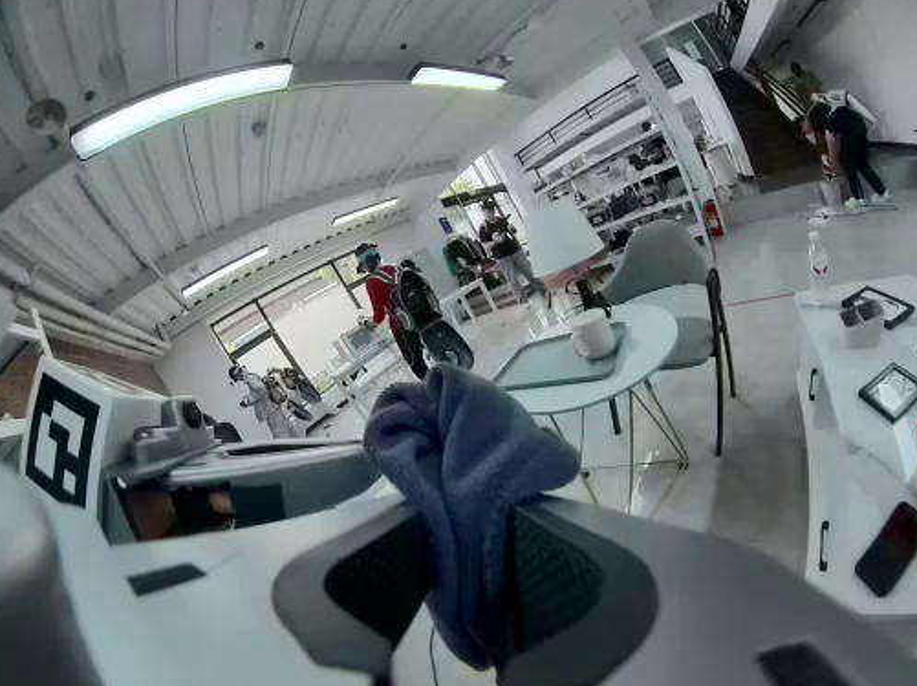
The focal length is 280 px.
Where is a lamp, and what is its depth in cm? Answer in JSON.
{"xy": [562, 240], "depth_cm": 65.2}
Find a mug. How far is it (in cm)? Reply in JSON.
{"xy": [592, 335], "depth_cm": 55.6}
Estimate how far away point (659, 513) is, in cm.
74.3
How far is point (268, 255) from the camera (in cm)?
374.1
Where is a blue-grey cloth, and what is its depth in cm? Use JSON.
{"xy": [462, 449], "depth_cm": 9.6}
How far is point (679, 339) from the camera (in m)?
0.808
